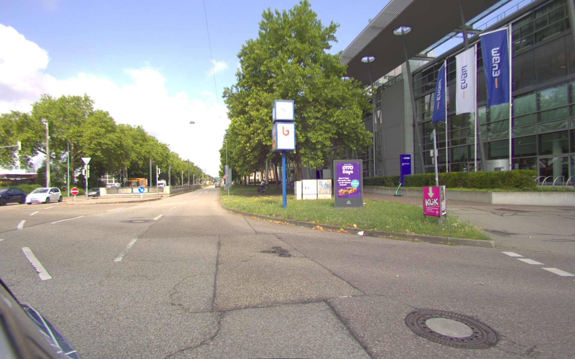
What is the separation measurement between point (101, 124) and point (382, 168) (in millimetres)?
48752

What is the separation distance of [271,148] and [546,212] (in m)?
17.4

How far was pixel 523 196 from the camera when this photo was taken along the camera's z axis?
51.5ft

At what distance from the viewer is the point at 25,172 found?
43283 millimetres

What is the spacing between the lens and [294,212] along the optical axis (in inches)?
507

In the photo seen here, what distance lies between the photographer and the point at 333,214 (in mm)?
13184

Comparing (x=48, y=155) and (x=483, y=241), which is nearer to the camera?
(x=483, y=241)

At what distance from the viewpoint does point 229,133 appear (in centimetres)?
7826

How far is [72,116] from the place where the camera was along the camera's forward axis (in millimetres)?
49377

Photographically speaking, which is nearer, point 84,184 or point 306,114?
point 306,114

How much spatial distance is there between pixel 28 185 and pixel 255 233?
2373 inches

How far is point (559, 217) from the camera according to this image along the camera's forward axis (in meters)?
11.2

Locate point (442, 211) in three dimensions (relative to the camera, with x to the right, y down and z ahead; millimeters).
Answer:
(7091, 1430, 13321)

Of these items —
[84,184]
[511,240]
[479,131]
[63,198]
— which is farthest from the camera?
[84,184]

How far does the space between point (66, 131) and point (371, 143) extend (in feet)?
155

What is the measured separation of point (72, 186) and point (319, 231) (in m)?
51.8

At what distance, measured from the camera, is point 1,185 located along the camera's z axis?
147ft

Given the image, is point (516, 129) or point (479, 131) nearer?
point (516, 129)

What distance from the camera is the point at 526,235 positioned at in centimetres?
739

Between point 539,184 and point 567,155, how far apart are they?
47.5 ft

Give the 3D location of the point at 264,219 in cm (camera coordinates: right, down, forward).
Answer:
(-82, 178, 1348)

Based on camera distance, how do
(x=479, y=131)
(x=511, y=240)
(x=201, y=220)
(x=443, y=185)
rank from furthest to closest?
(x=479, y=131) > (x=443, y=185) > (x=201, y=220) > (x=511, y=240)

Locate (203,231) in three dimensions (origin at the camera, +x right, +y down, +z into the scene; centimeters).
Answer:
(-264, 169, 986)
